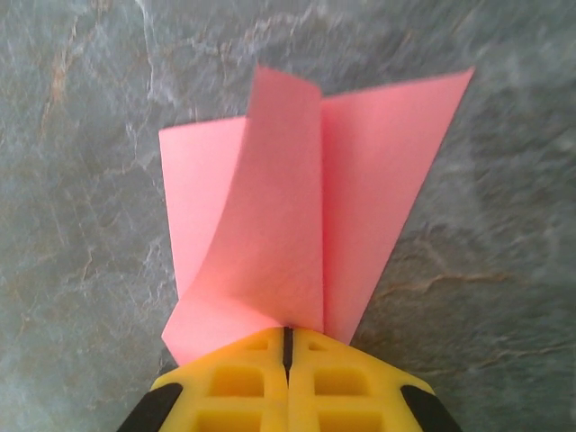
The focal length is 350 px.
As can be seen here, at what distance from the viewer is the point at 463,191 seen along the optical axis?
7.0 cm

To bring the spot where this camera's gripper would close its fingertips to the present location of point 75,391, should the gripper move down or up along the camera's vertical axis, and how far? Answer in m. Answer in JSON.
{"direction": "down", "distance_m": 0.062}

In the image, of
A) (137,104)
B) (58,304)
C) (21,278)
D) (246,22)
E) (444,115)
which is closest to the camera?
(444,115)

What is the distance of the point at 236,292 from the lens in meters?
0.106

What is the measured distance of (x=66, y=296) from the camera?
0.579ft

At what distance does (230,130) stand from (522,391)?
9.2cm

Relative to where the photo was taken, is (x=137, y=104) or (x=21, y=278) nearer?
(x=137, y=104)

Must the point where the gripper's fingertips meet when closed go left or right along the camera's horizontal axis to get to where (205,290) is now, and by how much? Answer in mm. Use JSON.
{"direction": "left", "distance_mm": 28}

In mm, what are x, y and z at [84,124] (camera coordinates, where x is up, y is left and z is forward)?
(36, 84, 141)

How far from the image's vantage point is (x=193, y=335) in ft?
0.405

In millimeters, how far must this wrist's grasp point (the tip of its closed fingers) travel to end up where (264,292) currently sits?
16

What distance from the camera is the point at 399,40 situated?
0.236 ft

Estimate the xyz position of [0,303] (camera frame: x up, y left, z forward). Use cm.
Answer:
(-6.0, 19.4, 23.2)

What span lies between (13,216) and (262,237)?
180 mm

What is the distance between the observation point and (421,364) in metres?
0.081

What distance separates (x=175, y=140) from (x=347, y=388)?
87mm

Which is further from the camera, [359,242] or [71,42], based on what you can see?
[71,42]

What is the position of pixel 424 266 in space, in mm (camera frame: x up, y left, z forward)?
(-12, -29, 77)

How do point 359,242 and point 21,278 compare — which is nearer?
point 359,242

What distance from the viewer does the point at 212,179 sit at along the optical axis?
104 millimetres

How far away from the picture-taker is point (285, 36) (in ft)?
0.281

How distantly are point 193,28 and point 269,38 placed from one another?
28 mm

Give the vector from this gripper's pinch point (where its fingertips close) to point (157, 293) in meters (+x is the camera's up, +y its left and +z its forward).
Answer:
(0.005, 0.051, 0.040)

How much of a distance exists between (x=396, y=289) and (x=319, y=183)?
0.030 meters

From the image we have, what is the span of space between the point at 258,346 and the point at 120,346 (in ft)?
0.350

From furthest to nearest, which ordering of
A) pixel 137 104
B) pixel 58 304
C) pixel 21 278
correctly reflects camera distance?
pixel 21 278 → pixel 58 304 → pixel 137 104

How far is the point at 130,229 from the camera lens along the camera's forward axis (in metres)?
0.135
